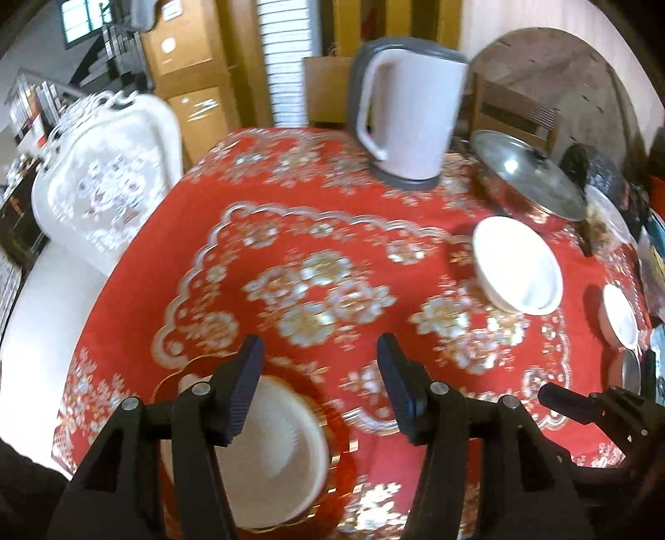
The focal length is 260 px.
1. Can you tell me whether the spot at (405,289) or the spot at (370,423) is closer to the camera?
spot at (370,423)
2. Give the depth of the spot at (206,74) relative to the camera. Answer in cm. Roughly is fine. Number only.
70
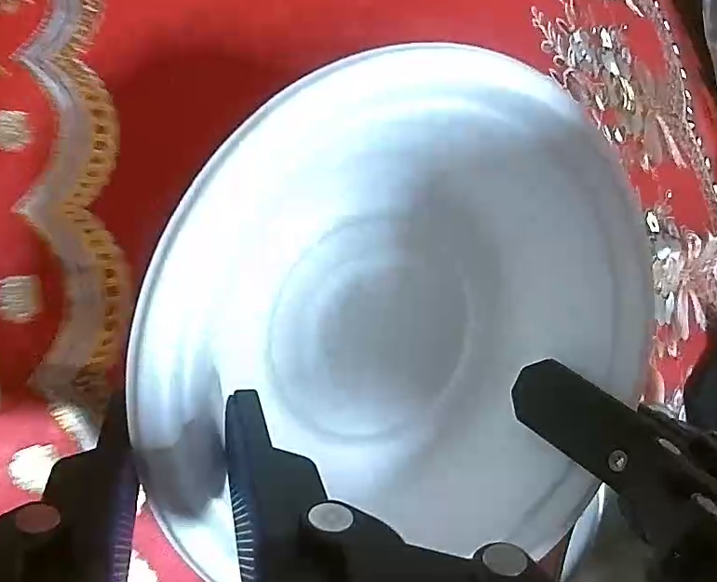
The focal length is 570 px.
3. Can you tell me whether the spot at (542,103) or the spot at (509,250) is closer to the camera?
spot at (542,103)
4. Give the depth of the spot at (526,558) relative to the camera. Answer in cm. Roughly is fine. Number only.
8
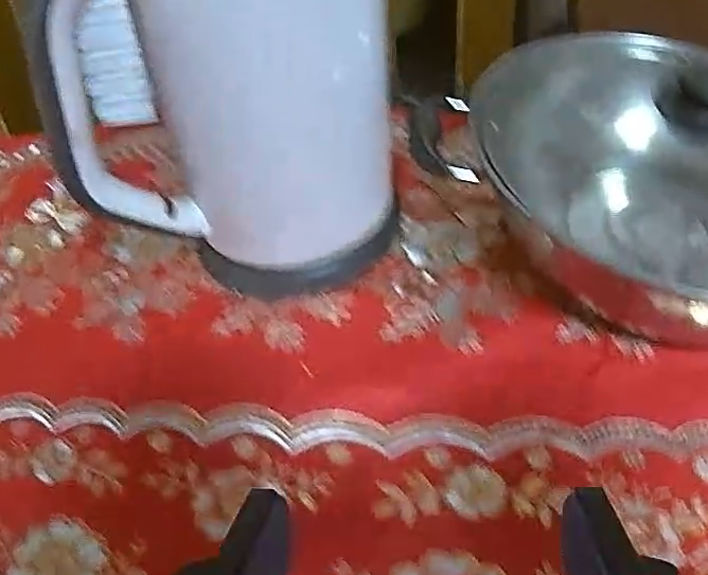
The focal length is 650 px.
5. Can you tell me whether the spot at (448,282) or the spot at (114,480) is closer to the camera?
spot at (114,480)
6. Give the depth of the spot at (598,70) relative to the camera. Answer in cm. Roughly is fine. Number only.
43
